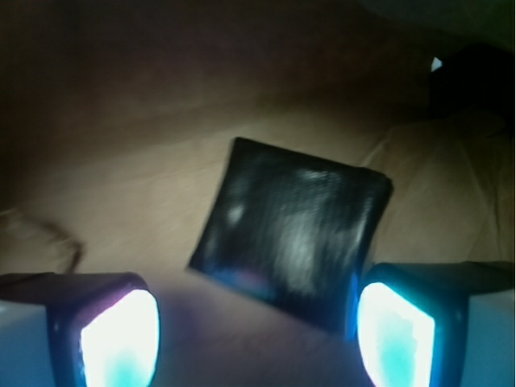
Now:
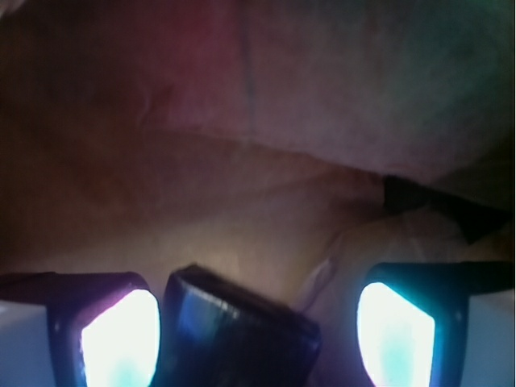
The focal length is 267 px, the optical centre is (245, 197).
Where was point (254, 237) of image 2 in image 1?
[296, 140]
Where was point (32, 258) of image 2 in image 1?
[65, 164]
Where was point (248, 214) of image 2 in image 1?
[290, 117]
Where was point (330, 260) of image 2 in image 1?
[375, 161]
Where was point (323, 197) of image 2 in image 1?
[367, 101]
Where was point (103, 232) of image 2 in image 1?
[141, 135]
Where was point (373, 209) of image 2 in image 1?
[417, 113]
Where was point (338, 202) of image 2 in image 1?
[381, 106]
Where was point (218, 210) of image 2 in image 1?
[259, 113]
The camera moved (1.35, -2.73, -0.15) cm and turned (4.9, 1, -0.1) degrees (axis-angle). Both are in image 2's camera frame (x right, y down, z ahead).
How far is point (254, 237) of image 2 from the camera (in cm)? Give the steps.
In image 1: (296, 140)
Lens distortion: small
Corrected for the turn = (296, 140) rotated by (-4.9, -1, 0.1) degrees = (291, 164)
Shift in y = 164 - 237 = -73 px
Pixels from centre = 164 - 197 = -33 px
Depth = (focal length * move down - pixels from centre * move ahead) / shift = (267 * (-2.73) - (-33) * (-0.15)) / (-73) = (-728.91 - 4.95) / (-73) = -733.86 / (-73) = 10.1 cm
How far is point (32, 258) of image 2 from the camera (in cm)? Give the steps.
In image 1: (65, 164)
Lens distortion: too large to triangulate
Estimated depth: about 9.5 cm
